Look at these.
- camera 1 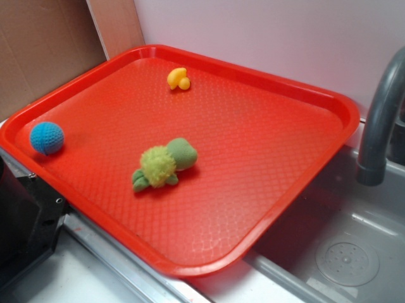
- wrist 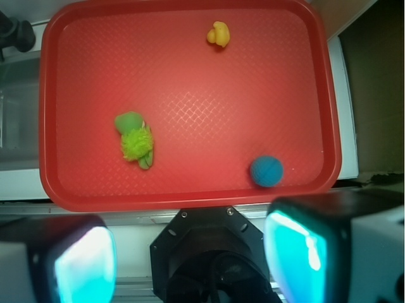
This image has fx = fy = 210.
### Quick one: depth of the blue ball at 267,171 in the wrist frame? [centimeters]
26.7 centimetres

